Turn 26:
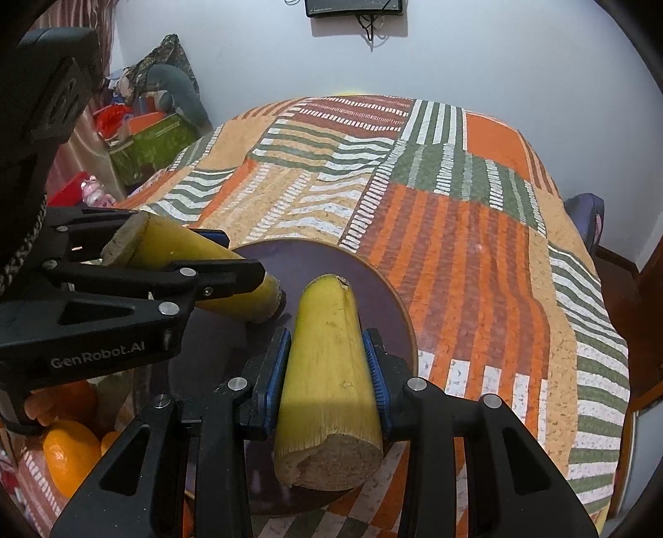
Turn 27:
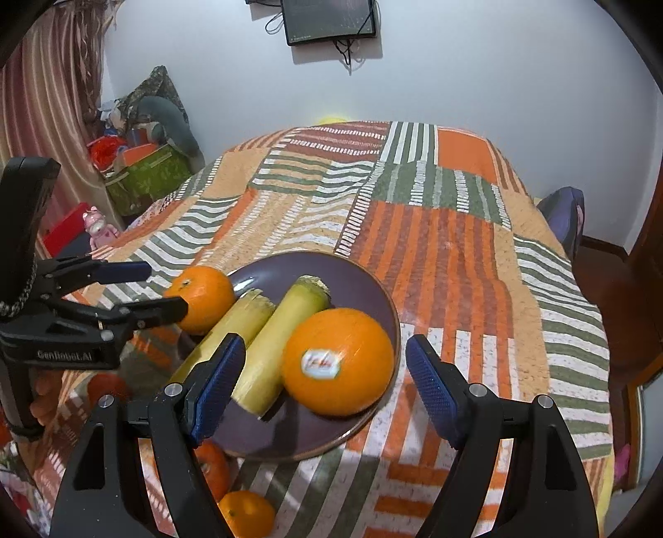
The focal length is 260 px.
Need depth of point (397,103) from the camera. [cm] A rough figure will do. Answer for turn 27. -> 93cm
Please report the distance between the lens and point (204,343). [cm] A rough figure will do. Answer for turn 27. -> 17cm
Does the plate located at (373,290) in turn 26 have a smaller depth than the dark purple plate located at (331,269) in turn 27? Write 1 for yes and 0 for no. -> 1
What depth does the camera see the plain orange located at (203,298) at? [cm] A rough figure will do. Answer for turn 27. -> 19cm
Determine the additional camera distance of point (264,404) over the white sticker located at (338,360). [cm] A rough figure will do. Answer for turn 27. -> 3cm
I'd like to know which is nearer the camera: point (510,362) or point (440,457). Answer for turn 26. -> point (440,457)
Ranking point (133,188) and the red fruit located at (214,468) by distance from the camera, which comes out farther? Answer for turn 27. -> point (133,188)
